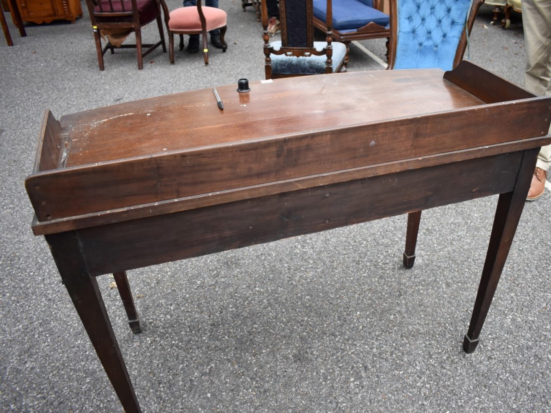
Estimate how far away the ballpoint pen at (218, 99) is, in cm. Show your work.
Edge pixels: (214, 87), (222, 110)
Actual size across the line of sight ≈ 8.8 cm
Size in pixels = √((222 - 214)² + (110 - 87)²) = 24 px
Focal length ≈ 450 px
Depth = focal length · actual size / size in pixels = 450 · 8.8 / 24 = 165.0 cm
